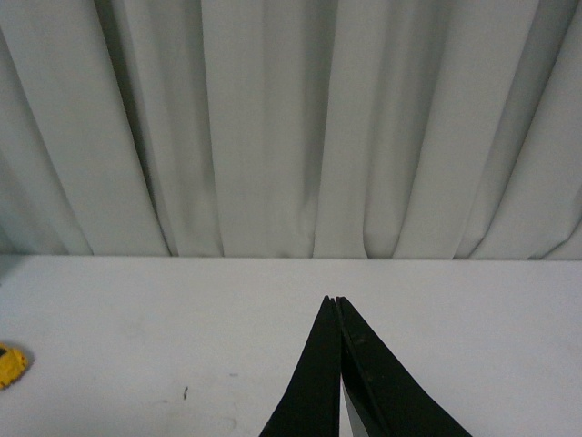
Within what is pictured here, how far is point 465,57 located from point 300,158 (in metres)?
0.213

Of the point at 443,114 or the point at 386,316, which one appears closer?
the point at 443,114

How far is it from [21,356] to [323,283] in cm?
38.0

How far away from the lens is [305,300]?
19.86 inches

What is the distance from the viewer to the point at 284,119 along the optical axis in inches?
17.09

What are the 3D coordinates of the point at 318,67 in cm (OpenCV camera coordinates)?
(3.1, -17.6, 40.9)

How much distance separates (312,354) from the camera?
0.247ft

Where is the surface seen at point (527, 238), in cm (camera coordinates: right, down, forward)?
(34.4, 2.3, 52.3)

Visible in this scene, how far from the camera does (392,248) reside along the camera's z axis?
0.561 m

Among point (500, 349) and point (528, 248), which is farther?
point (528, 248)

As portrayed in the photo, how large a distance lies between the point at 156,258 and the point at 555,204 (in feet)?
1.923

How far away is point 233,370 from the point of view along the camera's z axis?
41.3 centimetres

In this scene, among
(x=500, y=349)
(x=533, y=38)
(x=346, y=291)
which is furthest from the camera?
(x=346, y=291)

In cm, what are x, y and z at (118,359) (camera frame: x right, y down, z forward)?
(-20.5, 16.2, 42.7)

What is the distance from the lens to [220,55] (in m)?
0.384

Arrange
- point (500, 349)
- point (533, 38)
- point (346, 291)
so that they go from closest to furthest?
point (533, 38), point (500, 349), point (346, 291)

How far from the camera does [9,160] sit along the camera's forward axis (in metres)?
0.485

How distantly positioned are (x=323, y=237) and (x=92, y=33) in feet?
1.236

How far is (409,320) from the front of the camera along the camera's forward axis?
1.553 ft

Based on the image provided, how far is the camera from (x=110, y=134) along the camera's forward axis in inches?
17.61

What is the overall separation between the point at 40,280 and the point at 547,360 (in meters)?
0.695

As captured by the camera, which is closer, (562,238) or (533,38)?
(533,38)

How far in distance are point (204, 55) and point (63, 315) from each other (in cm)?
38.4
